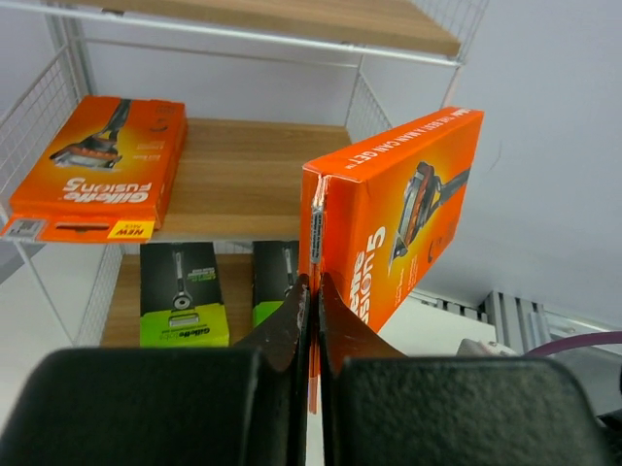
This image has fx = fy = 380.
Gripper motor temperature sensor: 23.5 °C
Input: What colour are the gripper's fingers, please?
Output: The gripper's fingers are black.
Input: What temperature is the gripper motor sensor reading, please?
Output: It reads 23.5 °C.
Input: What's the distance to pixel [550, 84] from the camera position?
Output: ~43.4 cm
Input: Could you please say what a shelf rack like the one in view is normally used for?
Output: Storing or displaying items.
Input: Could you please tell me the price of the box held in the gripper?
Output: Sorry, the photo can't tell me.
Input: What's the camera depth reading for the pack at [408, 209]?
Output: ~17.6 cm
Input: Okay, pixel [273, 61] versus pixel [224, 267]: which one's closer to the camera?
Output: Pixel [273, 61]
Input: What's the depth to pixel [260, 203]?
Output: ~34.2 cm
